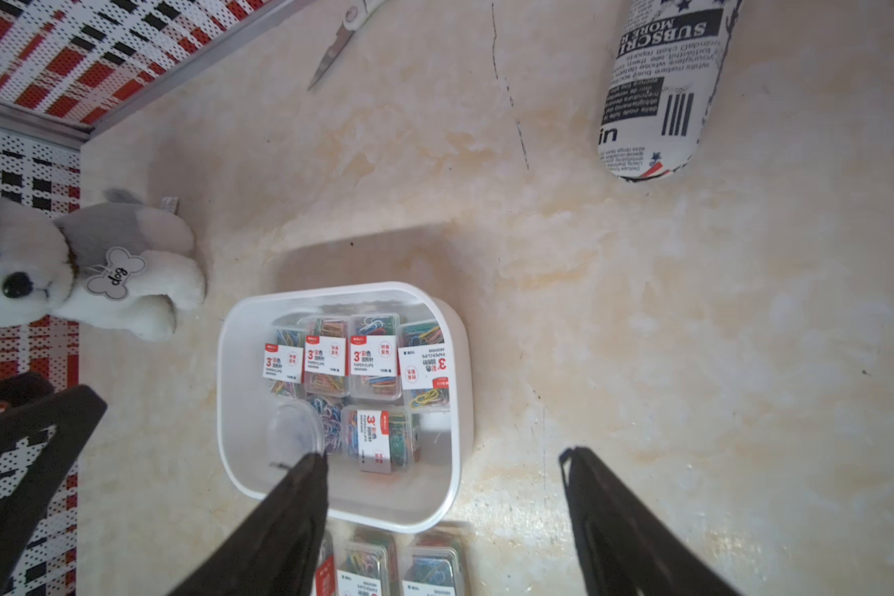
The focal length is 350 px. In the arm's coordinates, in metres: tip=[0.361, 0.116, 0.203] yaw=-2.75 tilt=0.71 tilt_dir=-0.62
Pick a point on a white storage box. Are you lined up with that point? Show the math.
White storage box: at (400, 502)
Going straight down, the gripper lands at: (548, 383)
Offset right in the image ~ -0.107 m
Offset up in the image ~ -0.087 m
Image right, in the arm's axes = (cos(yaw), sin(yaw)) = (cos(-2.75), sin(-2.75)) = (-0.924, -0.382)
Image up, in the arm's axes = (-sin(yaw), cos(yaw)) = (0.382, -0.924)
Move = offset right * image right + offset up * image up = -0.107 * (-0.924, -0.382) + (-0.087) * (0.382, -0.924) = (0.066, 0.121) m
Goal = tip + move = (0.361, 0.116) + (0.066, 0.121) = (0.427, 0.237) m
Distance to move = sqrt(0.066**2 + 0.121**2) = 0.138 m
Lined up (within 0.02 m)? 0.138 >= 0.02, so no
